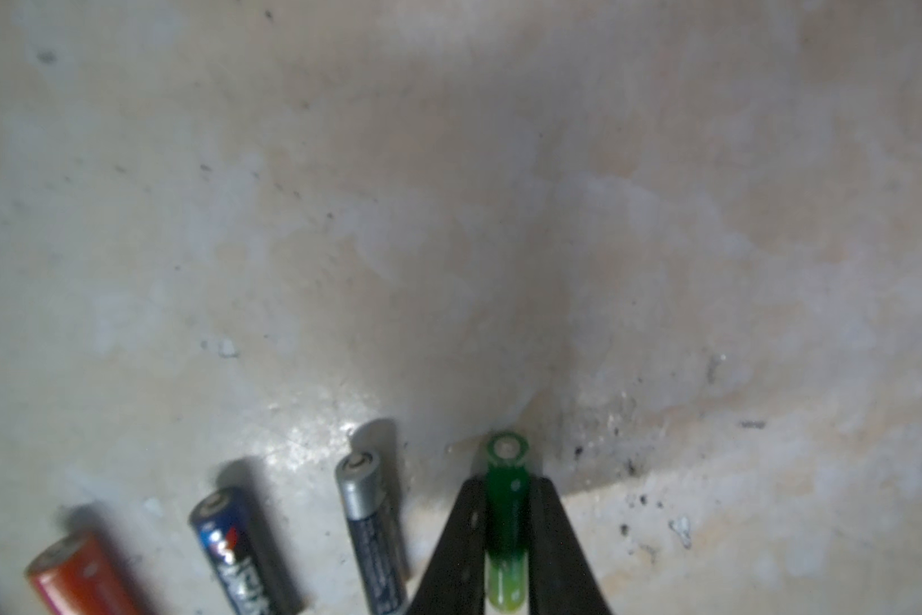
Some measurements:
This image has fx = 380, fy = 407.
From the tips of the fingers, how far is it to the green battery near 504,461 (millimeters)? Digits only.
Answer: 17
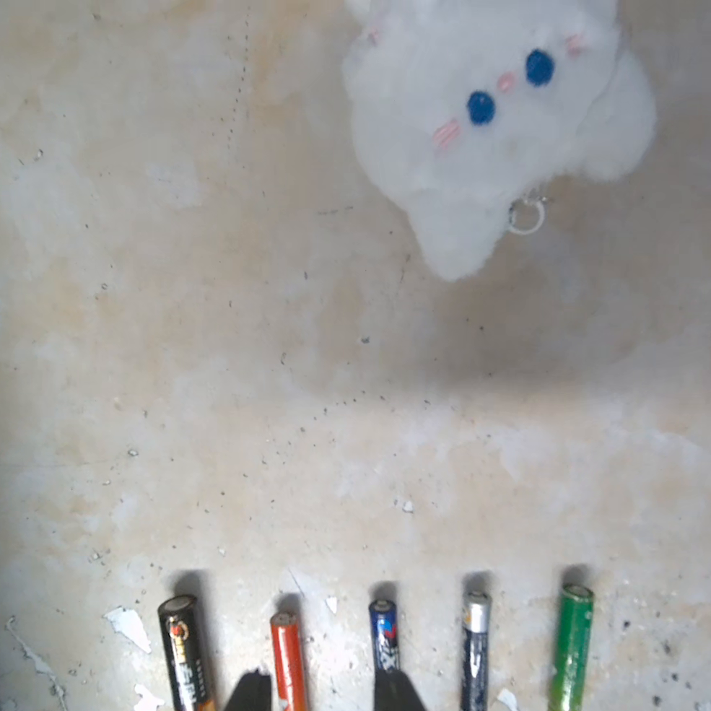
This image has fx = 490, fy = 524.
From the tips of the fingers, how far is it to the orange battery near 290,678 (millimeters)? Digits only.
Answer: 82
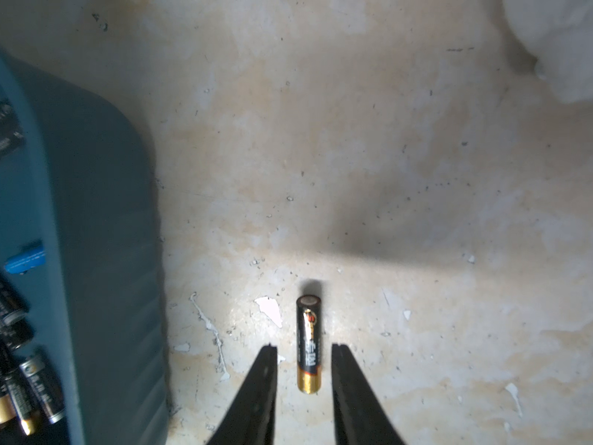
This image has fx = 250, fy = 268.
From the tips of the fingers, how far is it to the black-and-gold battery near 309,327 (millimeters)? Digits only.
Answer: 38
